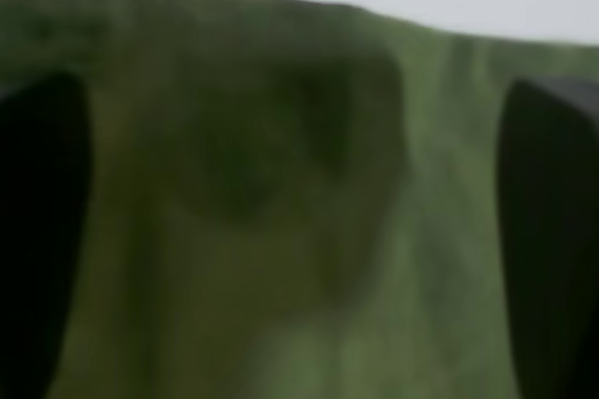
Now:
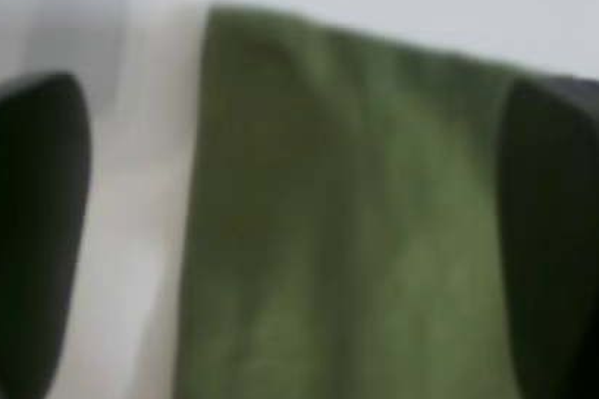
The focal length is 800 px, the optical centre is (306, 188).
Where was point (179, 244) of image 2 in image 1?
out of view
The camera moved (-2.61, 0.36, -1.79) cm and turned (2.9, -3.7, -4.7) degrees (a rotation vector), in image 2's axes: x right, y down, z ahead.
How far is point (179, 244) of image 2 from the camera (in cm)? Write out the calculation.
Match in image 1: out of view, so can't triangulate
Depth by eye: about 14.3 cm
